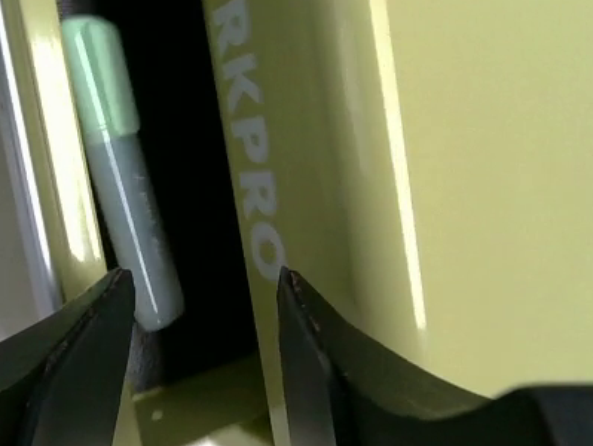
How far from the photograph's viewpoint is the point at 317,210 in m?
0.153

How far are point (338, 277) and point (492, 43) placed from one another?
2.96 inches

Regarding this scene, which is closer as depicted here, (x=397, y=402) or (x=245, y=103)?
(x=397, y=402)

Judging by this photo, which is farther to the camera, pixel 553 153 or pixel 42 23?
pixel 553 153

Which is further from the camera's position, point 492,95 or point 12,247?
point 12,247

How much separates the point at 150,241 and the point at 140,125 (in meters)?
0.046

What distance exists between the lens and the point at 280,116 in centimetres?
15.8

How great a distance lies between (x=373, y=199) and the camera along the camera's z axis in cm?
14.3

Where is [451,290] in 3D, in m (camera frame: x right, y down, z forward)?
(0.038, 0.017, 0.152)

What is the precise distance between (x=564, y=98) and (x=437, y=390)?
0.133m

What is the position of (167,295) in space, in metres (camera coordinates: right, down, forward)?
(-0.050, 0.028, 0.222)

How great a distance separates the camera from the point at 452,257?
0.152 meters

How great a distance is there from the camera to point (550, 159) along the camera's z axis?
6.98 inches

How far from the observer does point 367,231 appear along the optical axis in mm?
144

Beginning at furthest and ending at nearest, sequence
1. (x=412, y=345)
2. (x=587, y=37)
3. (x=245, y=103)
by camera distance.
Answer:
(x=587, y=37)
(x=245, y=103)
(x=412, y=345)

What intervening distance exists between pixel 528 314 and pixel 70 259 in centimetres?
12.9

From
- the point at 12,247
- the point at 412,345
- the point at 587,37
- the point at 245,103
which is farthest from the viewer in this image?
the point at 12,247

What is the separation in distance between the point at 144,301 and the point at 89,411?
11.7cm

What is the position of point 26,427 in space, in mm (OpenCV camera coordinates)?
(-33, 25, 68)

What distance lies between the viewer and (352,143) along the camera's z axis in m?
0.142

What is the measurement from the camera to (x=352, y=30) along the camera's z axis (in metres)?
0.139

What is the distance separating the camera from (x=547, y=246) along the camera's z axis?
176 mm

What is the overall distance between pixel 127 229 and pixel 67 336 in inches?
4.71
